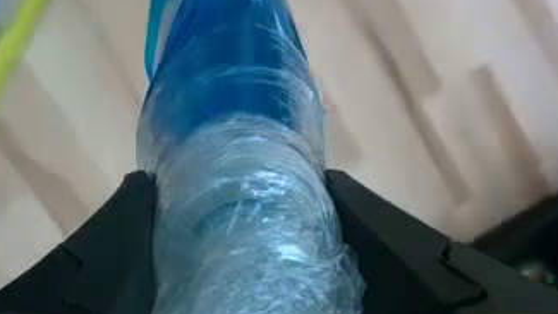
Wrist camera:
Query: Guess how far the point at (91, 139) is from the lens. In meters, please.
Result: The depth is 0.314 m.
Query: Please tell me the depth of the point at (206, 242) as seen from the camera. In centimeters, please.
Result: It's about 9.0 cm away.
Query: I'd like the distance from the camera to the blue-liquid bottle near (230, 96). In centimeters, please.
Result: It's about 11.1 cm away.
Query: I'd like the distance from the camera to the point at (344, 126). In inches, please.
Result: 13.2 in, roughly.
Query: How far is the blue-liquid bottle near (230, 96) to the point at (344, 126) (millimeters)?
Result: The distance is about 229 mm.
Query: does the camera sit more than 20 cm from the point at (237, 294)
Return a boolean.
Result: False
